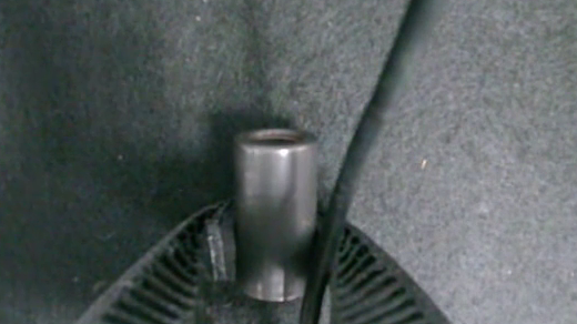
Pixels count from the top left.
The dark sleeve width? Answer in mm. Tell me briefly. -> Somewhere near 17 millimetres.
length the dark sleeve please
Answer in mm. Tell me briefly. -> That's around 38 millimetres.
i need the depth for the dark sleeve
Answer in mm. Tell me briefly. -> Close to 105 millimetres.
